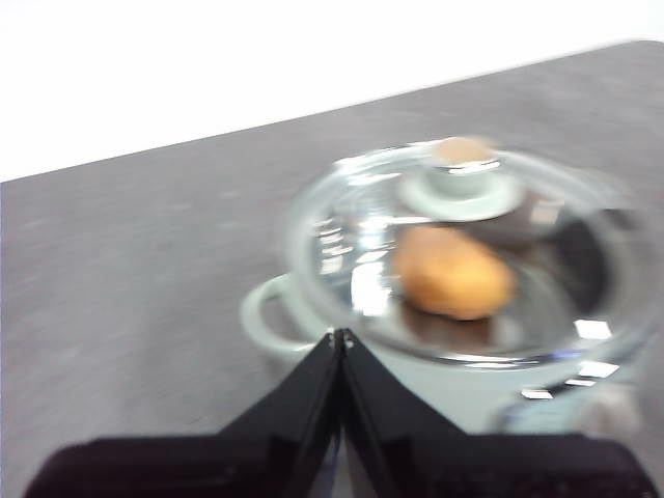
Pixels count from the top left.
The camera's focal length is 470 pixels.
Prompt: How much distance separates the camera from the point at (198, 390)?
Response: Approximately 395 mm.

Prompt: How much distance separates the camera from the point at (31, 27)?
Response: Approximately 612 mm.

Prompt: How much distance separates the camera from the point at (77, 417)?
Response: Approximately 383 mm.

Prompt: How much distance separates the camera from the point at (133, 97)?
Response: Approximately 708 mm.

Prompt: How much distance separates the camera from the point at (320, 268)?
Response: Approximately 313 mm.

